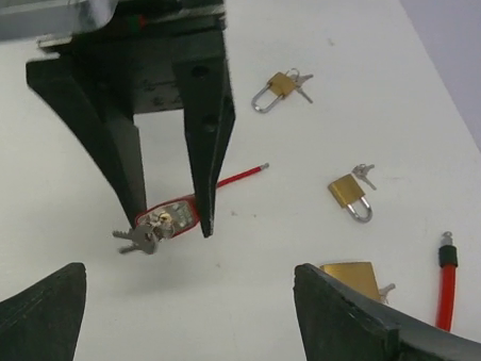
Where along the depth axis is the small silver key at (361,170), counting from the camera? Round it. Write numbers in words.
Answer: fifty-one centimetres
Say how far the lock at (344,189) is from the small silver key at (361,170). Round it. Write numbers in words.
Answer: five centimetres
Measure longest side of the lock at (344,189). Round it. Write numbers in words.
Answer: six centimetres
